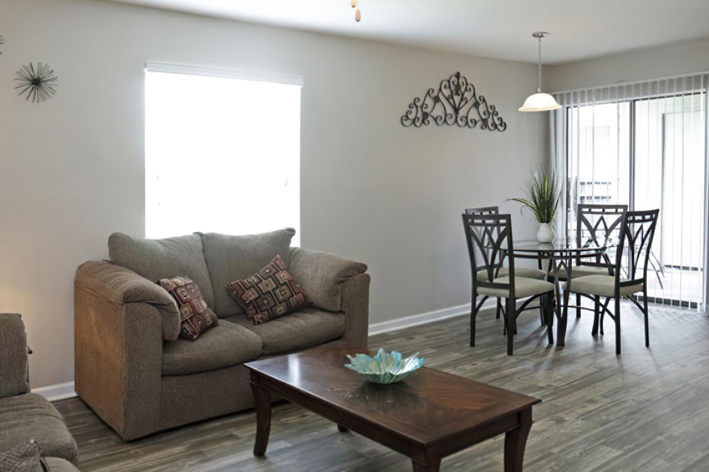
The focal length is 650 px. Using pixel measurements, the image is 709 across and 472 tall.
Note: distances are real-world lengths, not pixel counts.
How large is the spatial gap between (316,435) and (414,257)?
275 cm

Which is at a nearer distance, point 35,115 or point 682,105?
point 35,115

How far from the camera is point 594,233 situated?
243 inches

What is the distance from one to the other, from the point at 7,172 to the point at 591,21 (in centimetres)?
438

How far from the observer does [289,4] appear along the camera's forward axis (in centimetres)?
432

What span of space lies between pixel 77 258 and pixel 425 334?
2882 mm

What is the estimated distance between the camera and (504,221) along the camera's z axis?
5.10m

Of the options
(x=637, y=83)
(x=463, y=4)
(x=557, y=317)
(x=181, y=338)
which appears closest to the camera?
(x=181, y=338)

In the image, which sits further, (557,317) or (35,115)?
(557,317)

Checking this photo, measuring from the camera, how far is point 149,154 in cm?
447

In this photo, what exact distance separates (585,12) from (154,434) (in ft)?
13.4

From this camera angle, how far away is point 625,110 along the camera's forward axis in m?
6.59

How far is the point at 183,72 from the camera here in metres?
4.50

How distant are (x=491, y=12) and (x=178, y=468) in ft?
11.8

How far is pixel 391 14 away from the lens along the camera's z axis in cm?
463

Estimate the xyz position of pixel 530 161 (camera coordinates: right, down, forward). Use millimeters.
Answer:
(1923, -826, 7143)

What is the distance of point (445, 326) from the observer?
5945mm

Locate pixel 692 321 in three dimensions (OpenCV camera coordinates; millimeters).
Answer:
(2975, 735, 5939)

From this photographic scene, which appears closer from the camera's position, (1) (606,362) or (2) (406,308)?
(1) (606,362)

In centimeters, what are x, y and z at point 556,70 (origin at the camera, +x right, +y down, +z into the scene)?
(225, -185, 718)

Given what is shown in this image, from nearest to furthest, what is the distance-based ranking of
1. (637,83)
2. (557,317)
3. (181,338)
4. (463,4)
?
(181,338) < (463,4) < (557,317) < (637,83)

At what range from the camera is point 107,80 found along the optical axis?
13.8 feet

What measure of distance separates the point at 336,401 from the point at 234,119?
2771 mm
